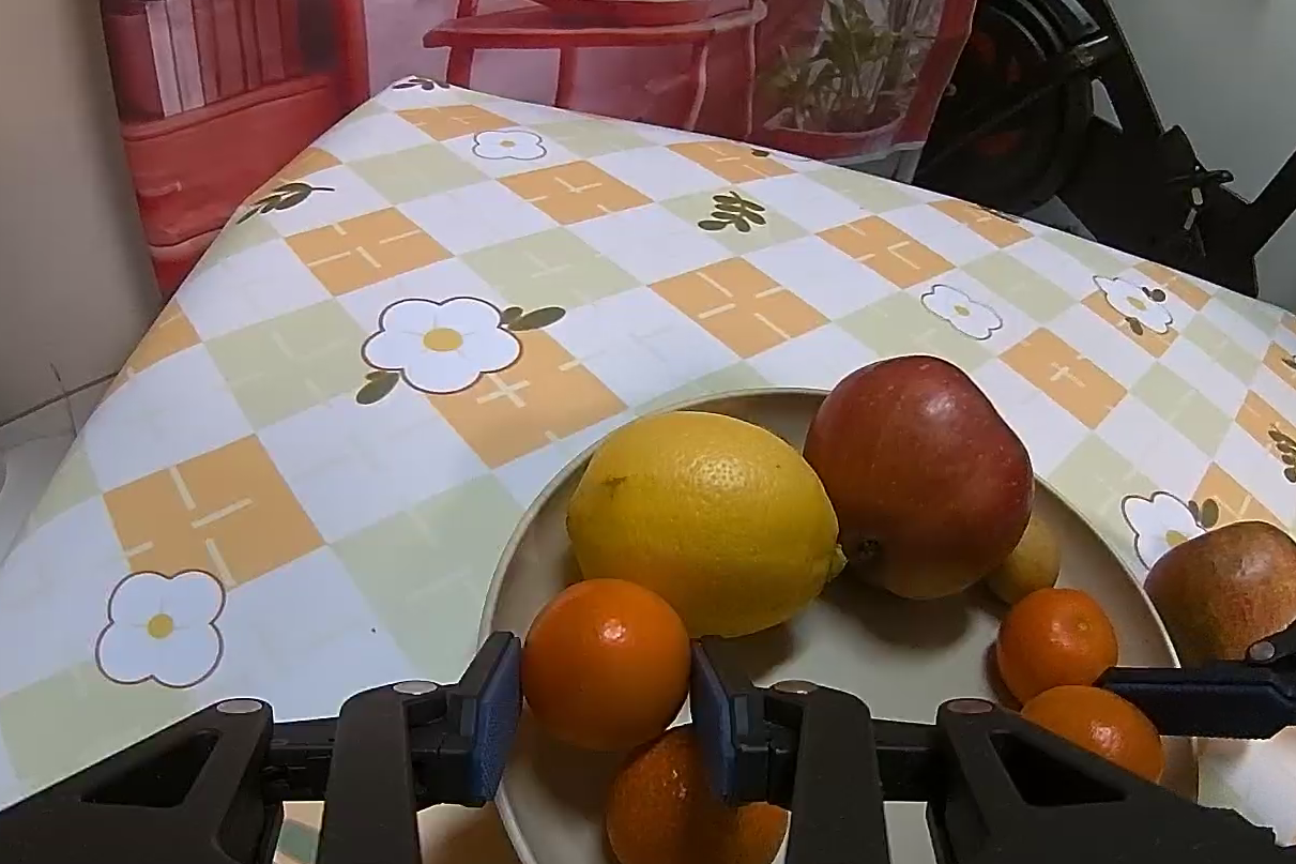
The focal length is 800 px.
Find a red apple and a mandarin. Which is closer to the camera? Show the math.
Red apple: pixel (924, 480), depth ~ 18.5 cm
Mandarin: pixel (608, 664), depth ~ 13.5 cm
Comparison: 13.5 < 18.5
Closer to the camera: mandarin
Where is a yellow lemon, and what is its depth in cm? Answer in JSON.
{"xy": [704, 539], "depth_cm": 16.8}
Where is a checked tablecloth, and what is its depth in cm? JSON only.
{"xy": [426, 340], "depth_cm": 27.6}
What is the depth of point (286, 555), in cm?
20.8
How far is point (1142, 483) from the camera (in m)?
0.27
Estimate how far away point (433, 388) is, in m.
0.26
